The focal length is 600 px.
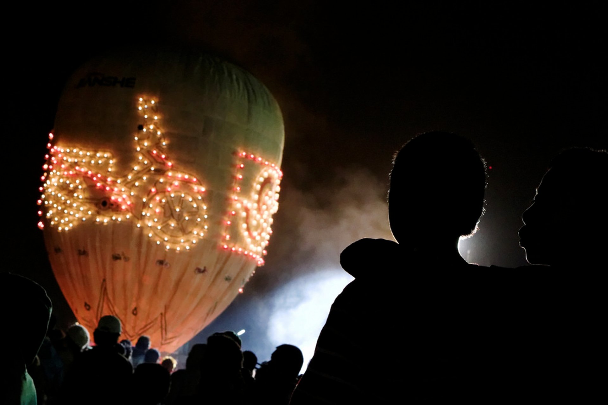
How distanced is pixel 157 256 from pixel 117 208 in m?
1.39

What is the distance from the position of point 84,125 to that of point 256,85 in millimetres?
4275

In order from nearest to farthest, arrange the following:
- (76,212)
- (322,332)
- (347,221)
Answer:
1. (322,332)
2. (76,212)
3. (347,221)

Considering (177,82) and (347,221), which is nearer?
(177,82)

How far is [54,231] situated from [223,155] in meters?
4.32

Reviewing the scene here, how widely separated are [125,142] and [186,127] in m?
1.39

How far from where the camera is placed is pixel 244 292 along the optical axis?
20156 millimetres

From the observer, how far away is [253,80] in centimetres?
1529

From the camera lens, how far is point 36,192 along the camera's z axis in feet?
53.1

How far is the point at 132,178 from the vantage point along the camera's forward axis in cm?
1341

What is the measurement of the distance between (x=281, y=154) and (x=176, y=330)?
16.9 feet

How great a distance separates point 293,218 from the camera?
18859 mm

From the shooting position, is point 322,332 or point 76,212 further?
point 76,212

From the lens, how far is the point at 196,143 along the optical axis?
13680 millimetres

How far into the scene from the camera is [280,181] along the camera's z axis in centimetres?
1658

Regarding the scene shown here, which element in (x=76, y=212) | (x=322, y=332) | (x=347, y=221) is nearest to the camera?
(x=322, y=332)

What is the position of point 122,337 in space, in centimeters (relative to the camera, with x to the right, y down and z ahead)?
(-428, 320, 1409)

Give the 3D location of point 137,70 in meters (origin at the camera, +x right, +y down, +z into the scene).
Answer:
(-3.87, -3.08, 13.93)

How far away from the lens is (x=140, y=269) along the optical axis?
44.5 ft

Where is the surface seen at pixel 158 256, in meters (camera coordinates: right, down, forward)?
(-3.30, 1.22, 13.52)

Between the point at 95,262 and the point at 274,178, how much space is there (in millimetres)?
4738

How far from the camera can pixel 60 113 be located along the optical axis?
14.5 metres

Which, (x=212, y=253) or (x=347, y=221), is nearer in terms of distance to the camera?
(x=212, y=253)
